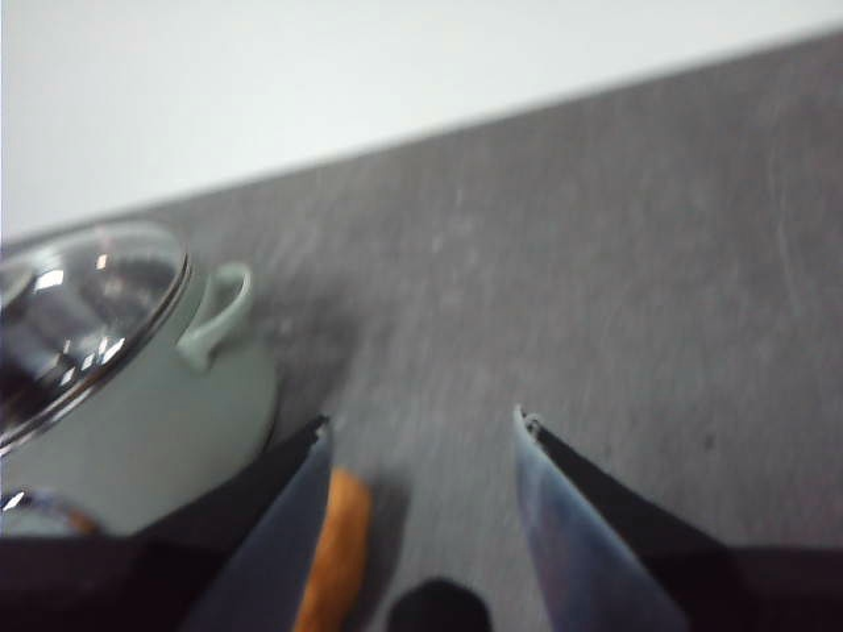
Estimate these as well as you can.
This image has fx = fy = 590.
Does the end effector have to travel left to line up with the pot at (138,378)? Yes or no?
yes
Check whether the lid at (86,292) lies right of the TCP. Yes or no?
no
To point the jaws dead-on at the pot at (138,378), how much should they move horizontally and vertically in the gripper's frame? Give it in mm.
Move 155 millimetres left and 74 millimetres down.
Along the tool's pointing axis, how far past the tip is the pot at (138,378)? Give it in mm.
The pot at (138,378): 168 millimetres.
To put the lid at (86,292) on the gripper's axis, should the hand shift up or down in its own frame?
The gripper should go down.
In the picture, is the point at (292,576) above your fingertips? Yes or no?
No.
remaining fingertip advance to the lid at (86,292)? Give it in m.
0.297 metres in the pointing direction.
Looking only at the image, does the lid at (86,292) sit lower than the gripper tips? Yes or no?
No.
